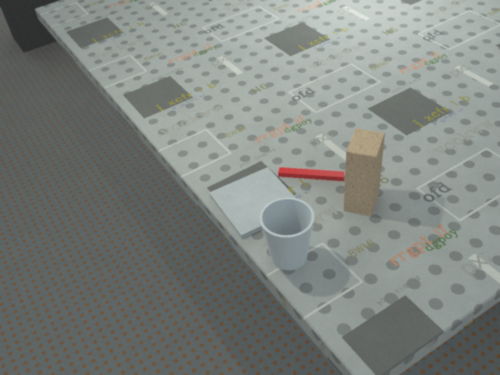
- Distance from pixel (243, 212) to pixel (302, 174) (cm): 11cm
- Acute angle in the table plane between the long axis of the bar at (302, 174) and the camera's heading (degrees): 74 deg
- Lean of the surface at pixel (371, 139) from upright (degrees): 90 deg
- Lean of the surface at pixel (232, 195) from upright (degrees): 90 deg
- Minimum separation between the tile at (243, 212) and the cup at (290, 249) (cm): 4cm
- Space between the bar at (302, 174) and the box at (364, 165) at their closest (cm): 2cm
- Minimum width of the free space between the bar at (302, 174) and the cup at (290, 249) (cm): 13cm
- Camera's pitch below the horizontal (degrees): 43 deg
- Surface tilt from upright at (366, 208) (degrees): 0 deg
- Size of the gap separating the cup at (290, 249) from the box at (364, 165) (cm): 8cm
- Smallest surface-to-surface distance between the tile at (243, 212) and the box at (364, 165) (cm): 6cm
